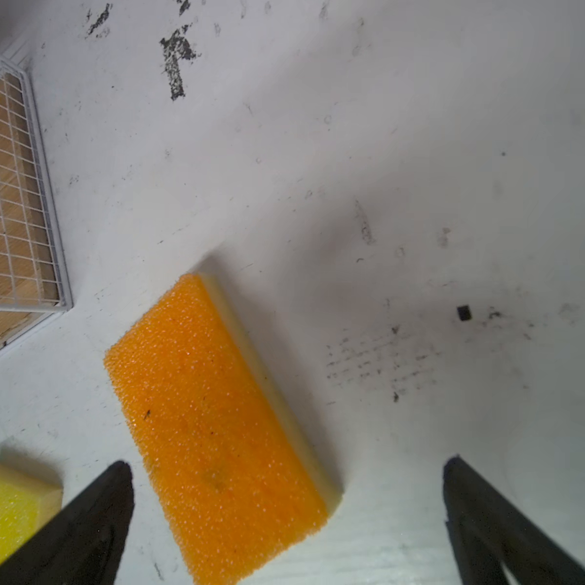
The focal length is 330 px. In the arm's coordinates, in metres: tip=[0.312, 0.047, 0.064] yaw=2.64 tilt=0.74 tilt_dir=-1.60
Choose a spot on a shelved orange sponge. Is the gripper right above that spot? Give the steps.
Shelved orange sponge: pixel (248, 494)
Where the gripper would land: (331, 431)
Error right in the picture ≈ -0.031 m
Error up in the picture ≈ -0.021 m
Picture right, in the arm's axes = (cos(yaw), sin(yaw)) = (cos(2.64), sin(2.64)) = (-0.877, 0.481)
Picture up, in the arm's axes = (-sin(yaw), cos(yaw)) = (-0.481, -0.877)
Move = error right × picture right + error up × picture up = -0.031 × (-0.877, 0.481) + (-0.021) × (-0.481, -0.877) = (0.037, 0.004) m
Target = tip + move = (0.312, 0.047) + (0.037, 0.004) = (0.349, 0.051) m
Distance to move = √(0.037² + 0.004²) = 0.037 m
Lined up (within 0.02 m)? 0.037 ≥ 0.02, so no
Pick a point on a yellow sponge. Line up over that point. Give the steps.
Yellow sponge: pixel (4, 504)
Where the gripper would land: (331, 431)
Error right in the picture ≈ -0.189 m
Error up in the picture ≈ -0.048 m
Picture right, in the arm's axes = (cos(yaw), sin(yaw)) = (cos(2.64), sin(2.64)) = (-0.877, 0.481)
Picture up, in the arm's axes = (-sin(yaw), cos(yaw)) = (-0.481, -0.877)
Move = error right × picture right + error up × picture up = -0.189 × (-0.877, 0.481) + (-0.048) × (-0.481, -0.877) = (0.189, -0.049) m
Target = tip + move = (0.312, 0.047) + (0.189, -0.049) = (0.501, -0.002) m
Distance to move = √(0.189² + (-0.049)²) = 0.195 m
Lined up to begin with (within 0.02 m)? 0.195 ≥ 0.02, so no
